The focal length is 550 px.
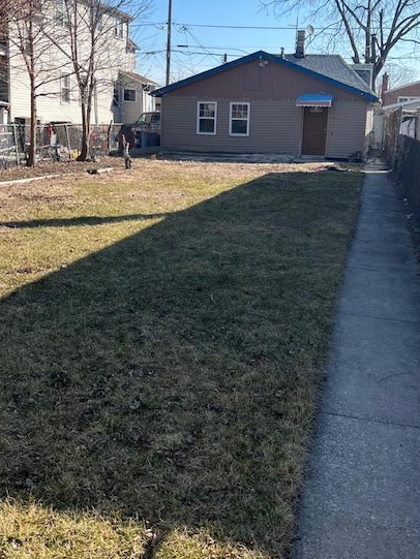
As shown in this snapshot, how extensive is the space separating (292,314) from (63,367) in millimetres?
2146

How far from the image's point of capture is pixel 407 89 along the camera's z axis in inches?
2121

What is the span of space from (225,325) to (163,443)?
177 cm

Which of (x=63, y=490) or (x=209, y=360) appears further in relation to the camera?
(x=209, y=360)

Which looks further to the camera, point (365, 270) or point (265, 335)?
point (365, 270)

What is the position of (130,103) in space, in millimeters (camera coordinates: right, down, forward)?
(-5019, -11134, 34134)

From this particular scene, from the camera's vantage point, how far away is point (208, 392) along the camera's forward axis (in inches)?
145

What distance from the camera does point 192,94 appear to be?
25.2 metres

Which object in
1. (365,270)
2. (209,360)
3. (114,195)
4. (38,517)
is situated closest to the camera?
(38,517)

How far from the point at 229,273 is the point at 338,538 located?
12.9 ft

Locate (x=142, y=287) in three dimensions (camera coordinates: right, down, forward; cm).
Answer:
(-69, 7, 569)

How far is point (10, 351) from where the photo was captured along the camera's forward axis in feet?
13.7

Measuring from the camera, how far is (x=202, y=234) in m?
8.23

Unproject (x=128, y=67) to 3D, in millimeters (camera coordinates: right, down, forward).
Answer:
(-4133, -10757, 27169)

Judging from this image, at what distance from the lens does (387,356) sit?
4425mm

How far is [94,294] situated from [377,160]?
2268 cm

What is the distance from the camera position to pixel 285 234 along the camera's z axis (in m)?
8.49

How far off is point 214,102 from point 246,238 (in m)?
18.6

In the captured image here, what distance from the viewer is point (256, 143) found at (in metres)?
25.0

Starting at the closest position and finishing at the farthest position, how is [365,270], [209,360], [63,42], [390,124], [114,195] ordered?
1. [209,360]
2. [365,270]
3. [114,195]
4. [63,42]
5. [390,124]

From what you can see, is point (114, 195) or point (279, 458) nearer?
point (279, 458)

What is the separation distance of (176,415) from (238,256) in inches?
150

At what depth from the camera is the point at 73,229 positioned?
817cm
